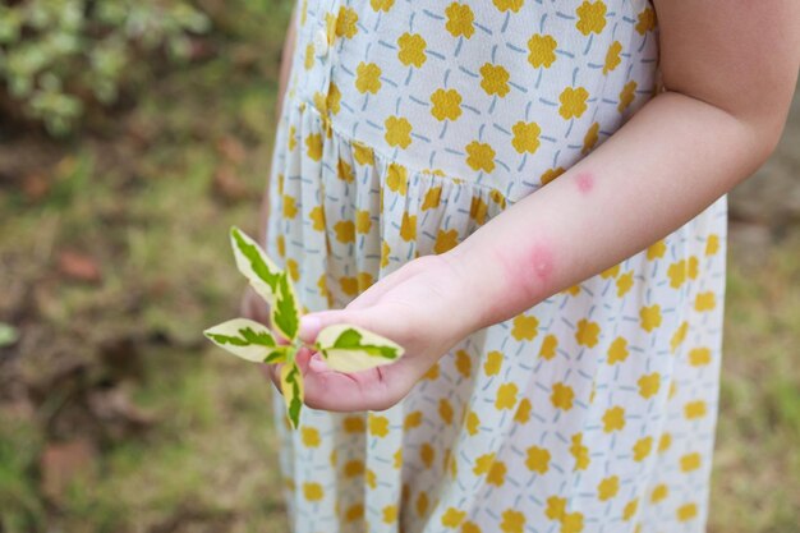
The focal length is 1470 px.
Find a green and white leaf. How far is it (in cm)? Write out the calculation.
Position in the image: (355, 348)
Endpoints: (316, 343), (401, 354)
Size in the image = √((401 − 316)² + (354 − 343)²) = 86 px
Physical size ≈ 4.2 cm
Depth = focal length × physical size / size in the image = 1470 × 4.2 / 86 = 71.8 cm
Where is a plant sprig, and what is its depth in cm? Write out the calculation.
Position in the image: (288, 326)
Endpoints: (231, 244), (364, 370)
Size in the image = √((364 − 231)² + (370 − 244)²) = 183 px
Physical size ≈ 9.2 cm
Depth = focal length × physical size / size in the image = 1470 × 9.2 / 183 = 73.9 cm
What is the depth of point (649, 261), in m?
0.954
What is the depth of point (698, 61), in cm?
81.4
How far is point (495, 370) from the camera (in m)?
0.960
